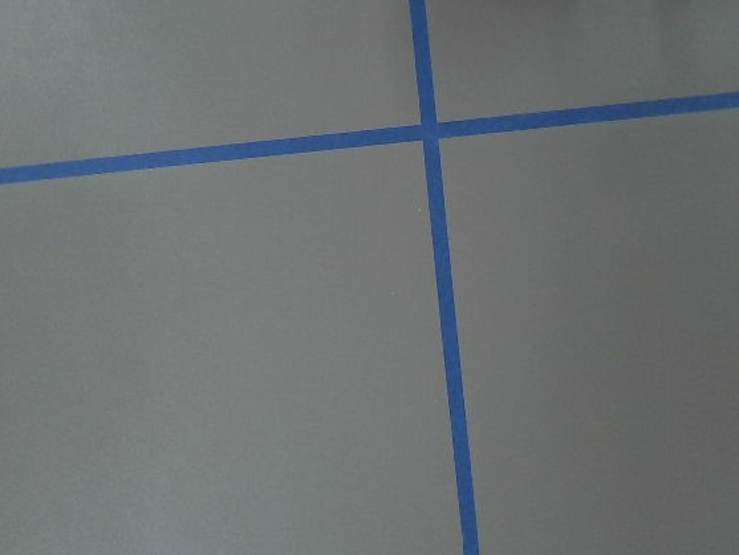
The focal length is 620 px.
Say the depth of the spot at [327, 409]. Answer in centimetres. The camera is 39.8 cm from the spot at [327, 409].
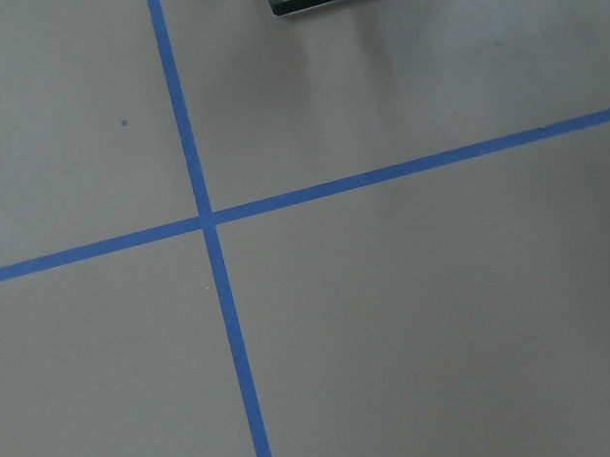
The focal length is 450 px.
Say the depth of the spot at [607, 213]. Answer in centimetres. The camera is 34.7 cm from the spot at [607, 213].
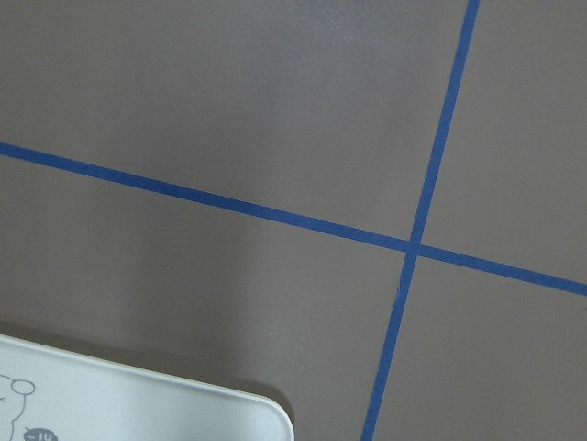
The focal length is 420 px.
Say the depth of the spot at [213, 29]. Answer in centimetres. The camera is 35.2 cm from the spot at [213, 29].
